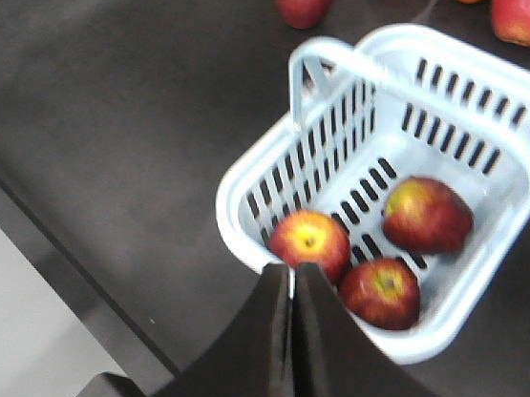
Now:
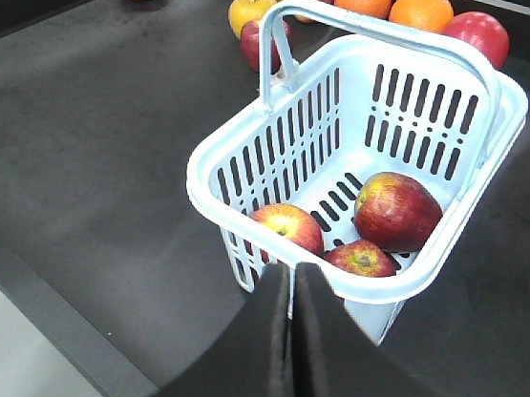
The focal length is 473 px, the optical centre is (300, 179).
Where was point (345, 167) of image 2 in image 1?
[379, 151]
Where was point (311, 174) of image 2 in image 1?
[343, 163]
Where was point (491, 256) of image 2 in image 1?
[520, 260]
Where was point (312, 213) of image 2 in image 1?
[343, 205]
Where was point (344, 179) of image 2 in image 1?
[377, 166]
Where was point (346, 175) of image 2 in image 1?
[379, 160]
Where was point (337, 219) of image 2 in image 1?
[367, 211]
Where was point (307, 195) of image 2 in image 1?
[338, 184]
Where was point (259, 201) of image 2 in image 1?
[289, 205]
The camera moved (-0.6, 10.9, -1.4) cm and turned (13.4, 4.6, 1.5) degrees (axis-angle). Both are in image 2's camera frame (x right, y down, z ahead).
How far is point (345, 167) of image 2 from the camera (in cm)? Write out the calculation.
Match in image 1: (379, 151)
Lens distortion: small
With the camera's turn undone = (379, 151) rotated by (-13.4, -4.6, -1.5) degrees = (342, 261)
Shift in y = 261 - 167 = 94 px
Pixels from centre = 261 - 179 = 82 px
Depth = (focal length * move down - pixels from centre * move ahead) / shift = (473 * 10.9 - 82 * (-1.4)) / 94 = (5155.7 - (-114.8)) / 94 = 5270.5 / 94 = 56.1 cm
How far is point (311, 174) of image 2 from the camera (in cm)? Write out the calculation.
Match in image 1: (343, 163)
Lens distortion: small
With the camera's turn undone = (343, 163) rotated by (-13.4, -4.6, -1.5) degrees = (306, 274)
Shift in y = 274 - 174 = 100 px
Pixels from centre = 274 - 179 = 95 px
Depth = (focal length * move down - pixels from centre * move ahead) / shift = (473 * 10.9 - 95 * (-1.4)) / 100 = (5155.7 - (-133)) / 100 = 5288.7 / 100 = 52.9 cm
